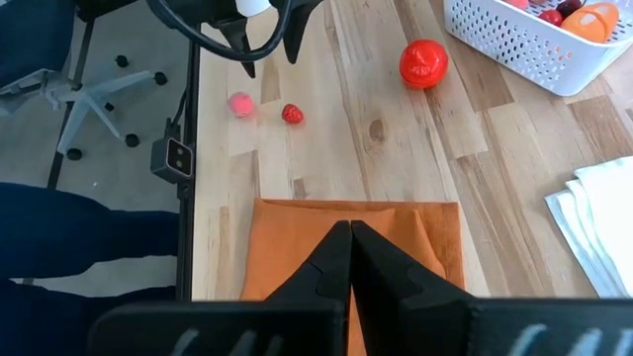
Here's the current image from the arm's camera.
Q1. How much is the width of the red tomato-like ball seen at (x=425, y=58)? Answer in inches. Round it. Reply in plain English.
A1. Roughly 2 in.

